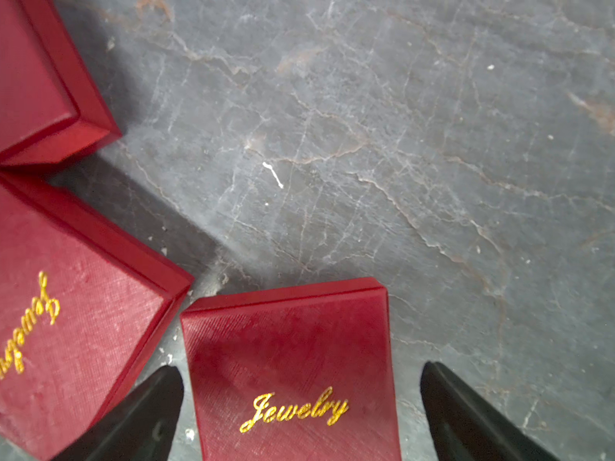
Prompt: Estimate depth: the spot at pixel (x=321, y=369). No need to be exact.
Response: Approximately 0.10 m

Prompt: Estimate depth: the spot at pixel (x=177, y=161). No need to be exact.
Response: Approximately 0.13 m

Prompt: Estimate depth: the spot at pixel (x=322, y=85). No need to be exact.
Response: Approximately 0.13 m

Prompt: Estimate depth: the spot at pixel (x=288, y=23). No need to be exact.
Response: Approximately 0.13 m

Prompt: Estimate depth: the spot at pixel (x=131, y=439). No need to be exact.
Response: Approximately 0.07 m

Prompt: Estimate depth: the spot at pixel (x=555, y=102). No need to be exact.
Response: Approximately 0.14 m

